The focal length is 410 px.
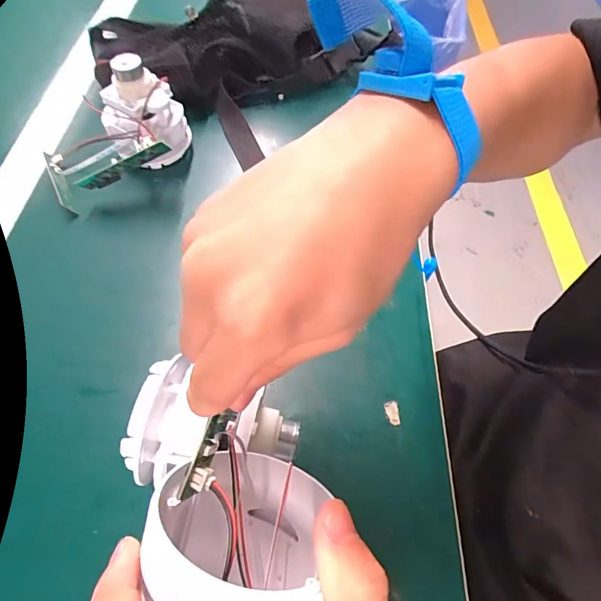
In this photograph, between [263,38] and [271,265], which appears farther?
[263,38]

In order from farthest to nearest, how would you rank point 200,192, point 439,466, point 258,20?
point 258,20
point 200,192
point 439,466

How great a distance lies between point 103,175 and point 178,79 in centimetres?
14.3

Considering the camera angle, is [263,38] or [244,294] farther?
[263,38]

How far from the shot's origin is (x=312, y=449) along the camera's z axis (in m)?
0.251

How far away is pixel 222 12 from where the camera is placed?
0.398m

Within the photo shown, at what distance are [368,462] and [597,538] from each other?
0.139 meters

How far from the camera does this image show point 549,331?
0.326 m

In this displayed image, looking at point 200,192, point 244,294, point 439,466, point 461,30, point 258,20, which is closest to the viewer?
point 244,294

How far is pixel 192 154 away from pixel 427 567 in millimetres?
372

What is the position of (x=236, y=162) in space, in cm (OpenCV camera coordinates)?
(-6.1, -13.1, 38.6)

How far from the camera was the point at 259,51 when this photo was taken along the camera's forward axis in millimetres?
416

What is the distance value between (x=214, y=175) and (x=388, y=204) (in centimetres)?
29.0

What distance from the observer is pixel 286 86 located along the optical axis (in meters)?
0.436

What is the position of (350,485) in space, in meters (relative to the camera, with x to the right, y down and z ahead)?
(0.030, 0.112, 0.247)

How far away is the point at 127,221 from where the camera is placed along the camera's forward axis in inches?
13.81

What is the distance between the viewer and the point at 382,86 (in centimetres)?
14.3

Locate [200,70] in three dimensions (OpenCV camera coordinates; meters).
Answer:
(-0.100, -0.229, 0.405)

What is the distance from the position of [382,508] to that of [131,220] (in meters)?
0.295

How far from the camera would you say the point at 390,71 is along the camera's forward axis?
0.141m

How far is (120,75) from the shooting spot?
314 mm

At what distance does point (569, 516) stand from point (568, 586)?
3.8 cm

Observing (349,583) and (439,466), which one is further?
(439,466)
